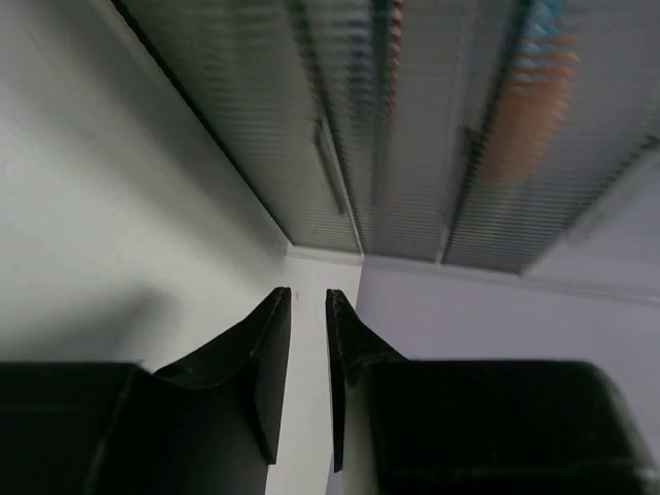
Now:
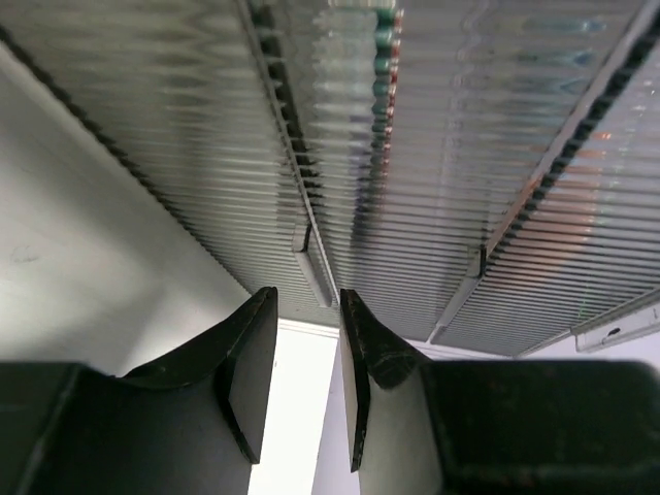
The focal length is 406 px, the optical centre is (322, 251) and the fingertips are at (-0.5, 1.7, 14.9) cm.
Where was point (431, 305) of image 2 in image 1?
[434, 213]
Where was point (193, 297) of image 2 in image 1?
[220, 217]
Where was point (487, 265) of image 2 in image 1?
[475, 157]
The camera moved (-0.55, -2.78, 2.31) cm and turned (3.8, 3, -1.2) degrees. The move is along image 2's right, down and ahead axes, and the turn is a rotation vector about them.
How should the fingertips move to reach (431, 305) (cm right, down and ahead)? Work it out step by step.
Match in image 1: (434, 213)
Lens distortion: small
With the camera's turn undone = (434, 213) rotated by (-3.8, -3, 1.2) degrees = (412, 242)
Shift in y = 242 - 305 = -63 px
Pixels from centre = 242 - 251 = -9 px
Depth = (focal length * move down - pixels from centre * move ahead) / shift = (406 * (-2.78) - (-9) * 2.31) / (-63) = (-1128.68 - (-20.79)) / (-63) = -1107.89 / (-63) = 17.6 cm
Right of the camera = (x - centre x) * depth / focal length = (431 - 322) * 17.6 / 406 = 4.7 cm
Down from the camera = (y - centre y) * depth / focal length = (305 - 251) * 17.6 / 406 = 2.3 cm
Offset = (right, down, depth) - fingertips = (4.7, 2.3, 17.6) - (-0.5, 1.7, 14.9) = (5.2, 0.6, 2.7) cm
Between the fingers? no
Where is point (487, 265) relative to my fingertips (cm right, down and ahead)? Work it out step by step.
Match in image 1: (475, 157)
Lens distortion: small
With the camera's turn undone = (475, 157) rotated by (-3.8, -3, 1.2) degrees = (451, 189)
Shift in y = 189 - 265 = -76 px
Pixels from centre = 189 - 251 = -62 px
Depth = (focal length * move down - pixels from centre * move ahead) / shift = (406 * (-2.78) - (-62) * 2.31) / (-76) = (-1128.68 - (-143.22)) / (-76) = -985.46 / (-76) = 13.0 cm
Right of the camera = (x - centre x) * depth / focal length = (487 - 322) * 13.0 / 406 = 5.3 cm
Down from the camera = (y - centre y) * depth / focal length = (265 - 251) * 13.0 / 406 = 0.4 cm
Offset = (right, down, depth) - fingertips = (5.3, 0.4, 13.0) - (-0.5, 1.7, 14.9) = (5.8, -1.3, -1.9) cm
Between the fingers? no
